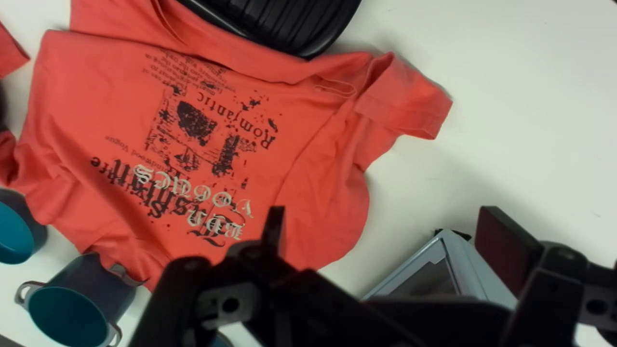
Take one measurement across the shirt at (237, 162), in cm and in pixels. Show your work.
Actual size: about 41.8 cm
Edges: (28, 113), (368, 194)
Size in the image = sqrt((368 - 28)^2 + (194 - 113)^2) = 350 px
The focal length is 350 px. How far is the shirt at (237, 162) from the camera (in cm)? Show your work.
Depth = focal length * actual size / size in the image = 350 * 41.8 / 350 = 41.8 cm
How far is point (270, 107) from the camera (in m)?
0.404
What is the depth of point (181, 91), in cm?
40.9
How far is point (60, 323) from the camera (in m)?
0.508
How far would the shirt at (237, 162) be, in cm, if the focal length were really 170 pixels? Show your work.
Depth = focal length * actual size / size in the image = 170 * 41.8 / 350 = 20.3 cm
